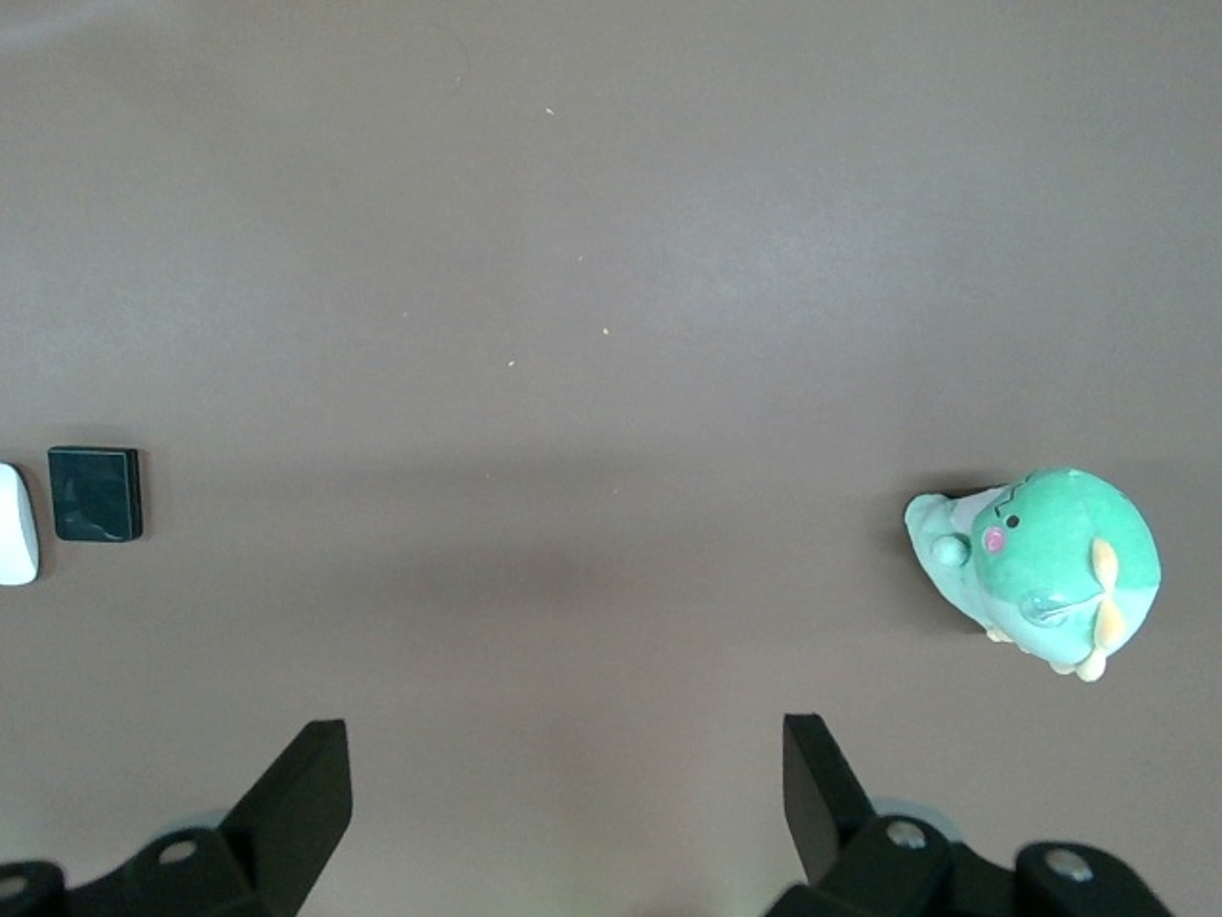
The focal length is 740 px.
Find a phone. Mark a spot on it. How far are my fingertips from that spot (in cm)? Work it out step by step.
Where the fingertips would meet: pixel (567, 730), depth ≈ 16.4 cm
Phone: pixel (98, 491), depth ≈ 63.9 cm
Forward = object depth − fingertip depth = 63.9 − 16.4 = 47.5 cm
Right of the fingertips ≈ -44.1 cm
Down from the fingertips ≈ -3.3 cm
Straight-line distance = √(forward² + right² + down²) = √(47.5² + (-44.1)² + (-3.3)²) = 64.9 cm
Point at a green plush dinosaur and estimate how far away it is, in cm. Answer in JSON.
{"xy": [1041, 568], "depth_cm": 44.6}
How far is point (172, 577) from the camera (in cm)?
67.1
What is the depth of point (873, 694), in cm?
64.0
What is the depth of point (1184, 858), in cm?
64.4
